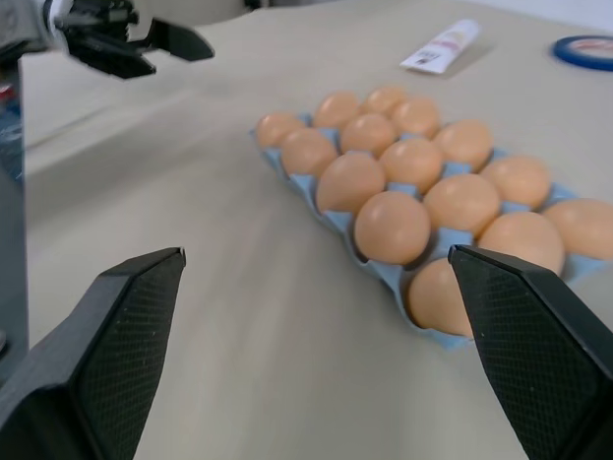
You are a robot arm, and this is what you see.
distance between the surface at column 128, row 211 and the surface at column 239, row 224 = 9 cm
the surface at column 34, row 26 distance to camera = 31 cm
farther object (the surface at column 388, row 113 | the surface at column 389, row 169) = the surface at column 388, row 113
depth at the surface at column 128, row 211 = 30 cm
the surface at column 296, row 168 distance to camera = 27 cm
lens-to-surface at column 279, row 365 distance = 20 cm
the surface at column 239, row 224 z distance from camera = 28 cm
